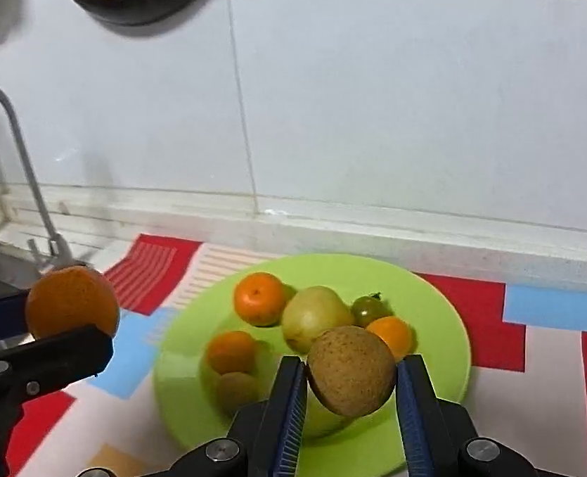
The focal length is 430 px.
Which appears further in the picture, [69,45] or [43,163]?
[43,163]

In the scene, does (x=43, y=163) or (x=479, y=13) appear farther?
(x=43, y=163)

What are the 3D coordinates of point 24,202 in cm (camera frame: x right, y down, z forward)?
(-42.6, -5.7, 58.5)

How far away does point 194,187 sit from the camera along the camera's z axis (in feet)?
1.427

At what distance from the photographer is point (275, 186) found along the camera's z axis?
1.294 ft

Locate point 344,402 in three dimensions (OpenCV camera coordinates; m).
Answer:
(0.012, 0.042, 0.105)

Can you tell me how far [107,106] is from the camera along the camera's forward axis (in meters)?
0.427

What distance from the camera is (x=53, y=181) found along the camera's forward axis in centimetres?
53.9

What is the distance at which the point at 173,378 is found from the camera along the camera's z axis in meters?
0.281

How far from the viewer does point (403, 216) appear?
35.5cm

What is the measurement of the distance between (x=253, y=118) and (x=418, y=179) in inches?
5.91

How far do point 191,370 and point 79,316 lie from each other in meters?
0.158

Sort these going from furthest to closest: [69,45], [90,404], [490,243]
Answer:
[69,45]
[490,243]
[90,404]

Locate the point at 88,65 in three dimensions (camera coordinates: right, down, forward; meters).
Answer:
(-0.227, -0.186, 0.408)

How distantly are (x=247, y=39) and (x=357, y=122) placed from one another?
115 millimetres

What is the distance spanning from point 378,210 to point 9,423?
0.319 meters

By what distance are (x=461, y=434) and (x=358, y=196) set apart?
296 millimetres

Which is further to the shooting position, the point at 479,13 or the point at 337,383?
the point at 479,13

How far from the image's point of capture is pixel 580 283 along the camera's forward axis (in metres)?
0.296

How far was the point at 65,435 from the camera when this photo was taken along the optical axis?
0.855ft

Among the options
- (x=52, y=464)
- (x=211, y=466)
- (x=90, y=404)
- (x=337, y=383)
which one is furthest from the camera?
(x=90, y=404)

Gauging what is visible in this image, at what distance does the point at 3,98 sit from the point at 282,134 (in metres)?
0.284

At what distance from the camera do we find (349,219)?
37.6 cm
